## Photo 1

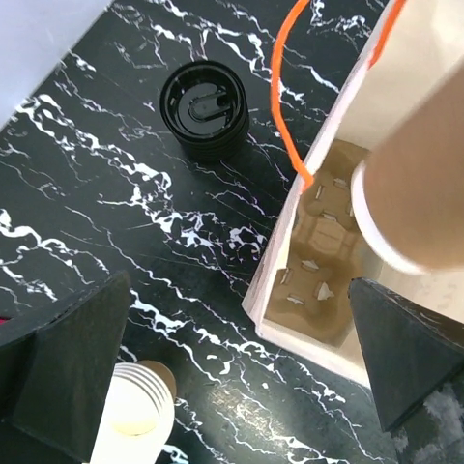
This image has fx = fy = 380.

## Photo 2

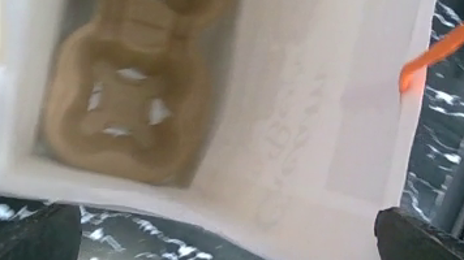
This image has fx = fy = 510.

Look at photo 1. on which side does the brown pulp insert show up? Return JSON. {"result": "right"}
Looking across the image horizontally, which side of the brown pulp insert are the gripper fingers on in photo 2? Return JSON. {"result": "right"}
